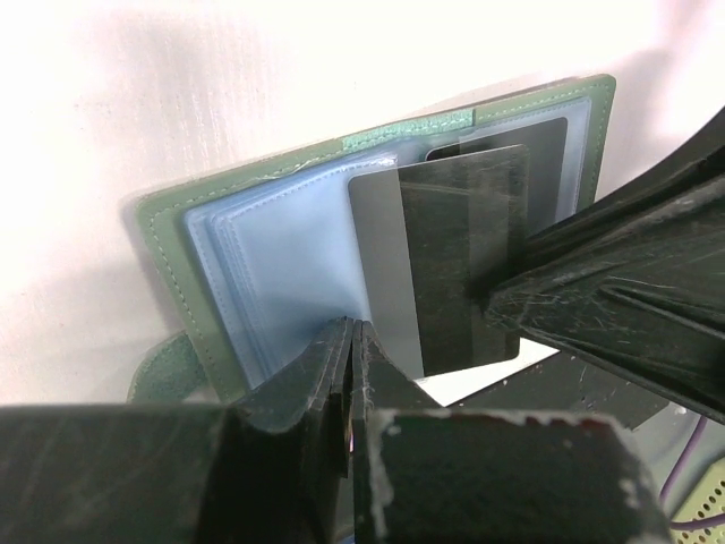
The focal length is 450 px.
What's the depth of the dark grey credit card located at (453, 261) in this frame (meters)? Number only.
0.15

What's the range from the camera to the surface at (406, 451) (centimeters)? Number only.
3

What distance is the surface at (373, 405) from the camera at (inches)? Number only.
3

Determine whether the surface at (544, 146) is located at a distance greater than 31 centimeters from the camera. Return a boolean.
false

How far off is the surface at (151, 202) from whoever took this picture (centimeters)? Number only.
11

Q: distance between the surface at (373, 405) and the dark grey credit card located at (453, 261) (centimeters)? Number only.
8

